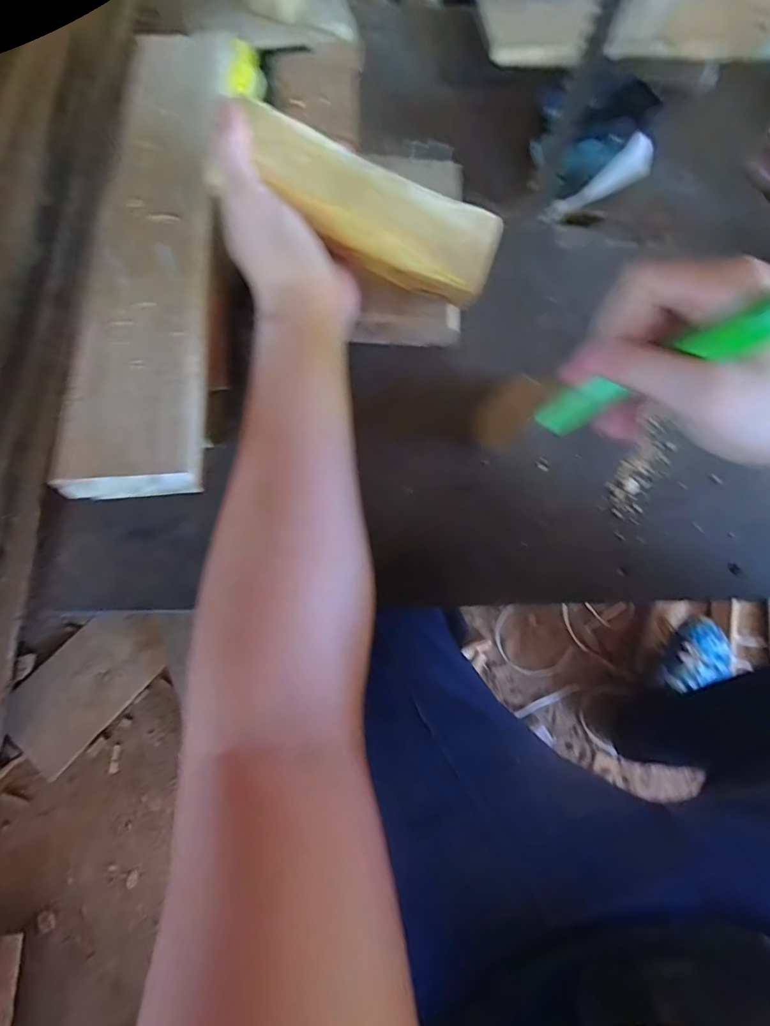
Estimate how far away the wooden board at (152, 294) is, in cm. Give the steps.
Opposite edges: (152, 36), (124, 498)
Actual size ≈ 30.3 cm
Size in pixels = √((152 - 124)² + (498 - 36)²) = 463 px
Focal length ≈ 500 px
Distance = focal length · actual size / size in pixels = 500 · 30.3 / 463 = 32.7 cm
